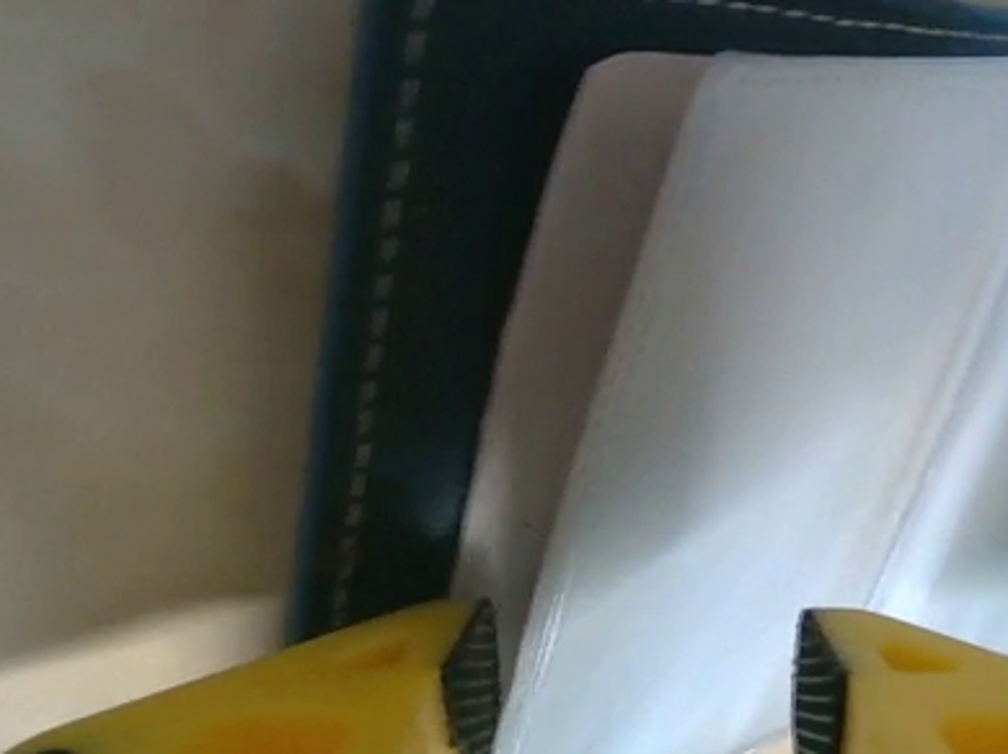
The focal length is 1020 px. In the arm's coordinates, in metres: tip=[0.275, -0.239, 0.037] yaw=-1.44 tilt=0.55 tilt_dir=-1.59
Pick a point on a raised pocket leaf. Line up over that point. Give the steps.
Raised pocket leaf: at (864, 355)
Going straight down, the gripper lands at: (612, 605)
Gap right in the image ≈ 0.030 m
Gap up in the image ≈ 0.017 m
Image right, in the arm's axes = (cos(yaw), sin(yaw)) = (cos(-1.44), sin(-1.44)) = (0.130, -0.991)
Image up, in the arm's axes = (-sin(yaw), cos(yaw)) = (0.991, 0.130)
Move = gap right · image right + gap up · image up = 0.030 · (0.130, -0.991) + 0.017 · (0.991, 0.130) = (0.021, -0.028) m
New position = tip + move = (0.275, -0.239) + (0.021, -0.028) = (0.296, -0.267) m
Length of the move = √(0.021² + (-0.028)²) = 0.035 m
Already lined up (within 0.02 m)? 0.035 ≥ 0.02, so no
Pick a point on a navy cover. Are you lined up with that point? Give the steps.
Navy cover: at (404, 303)
Going straight down, the gripper lands at: (612, 605)
Gap right in the image ≈ -0.014 m
Gap up in the image ≈ 0.036 m
Image right, in the arm's axes = (cos(yaw), sin(yaw)) = (cos(-1.44), sin(-1.44)) = (0.130, -0.991)
Image up, in the arm's axes = (-sin(yaw), cos(yaw)) = (0.991, 0.130)
Move = gap right · image right + gap up · image up = -0.014 · (0.130, -0.991) + 0.036 · (0.991, 0.130) = (0.034, 0.019) m
New position = tip + move = (0.275, -0.239) + (0.034, 0.019) = (0.309, -0.220) m
Length of the move = √(0.034² + 0.019²) = 0.039 m
Lined up (within 0.02 m)? 0.039 ≥ 0.02, so no
